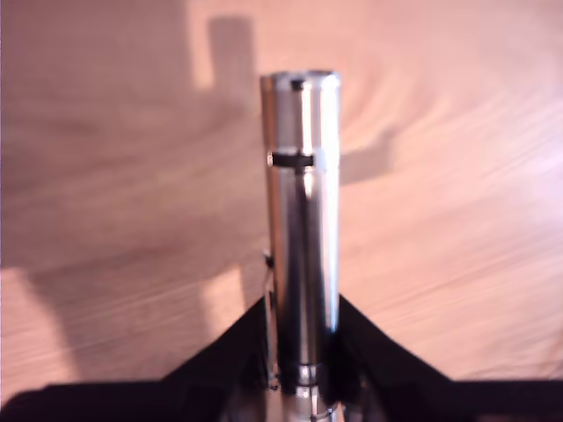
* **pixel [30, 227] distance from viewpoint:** 14.5 cm.
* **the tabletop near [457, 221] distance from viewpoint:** 21.1 cm.
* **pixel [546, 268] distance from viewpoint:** 24.0 cm.
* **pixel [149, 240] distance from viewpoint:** 16.0 cm.
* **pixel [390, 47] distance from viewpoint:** 18.2 cm.
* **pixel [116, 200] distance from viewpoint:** 15.3 cm.
